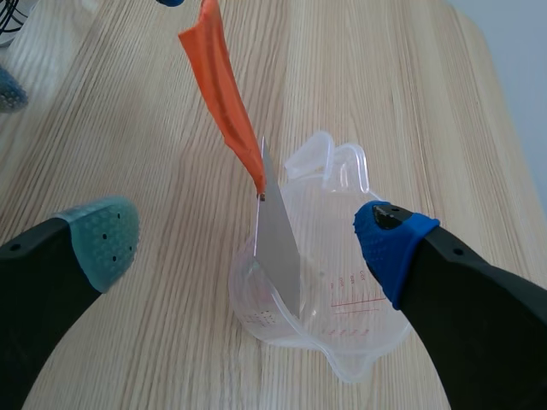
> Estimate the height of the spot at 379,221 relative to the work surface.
roughly 143mm
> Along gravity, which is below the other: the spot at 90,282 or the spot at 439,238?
the spot at 90,282
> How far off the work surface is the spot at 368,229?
roughly 136mm
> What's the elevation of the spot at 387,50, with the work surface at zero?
roughly 0mm
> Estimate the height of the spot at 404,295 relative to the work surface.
roughly 144mm
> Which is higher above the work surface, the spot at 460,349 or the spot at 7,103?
the spot at 460,349
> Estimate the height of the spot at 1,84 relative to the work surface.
roughly 97mm
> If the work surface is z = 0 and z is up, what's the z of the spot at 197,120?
roughly 0mm
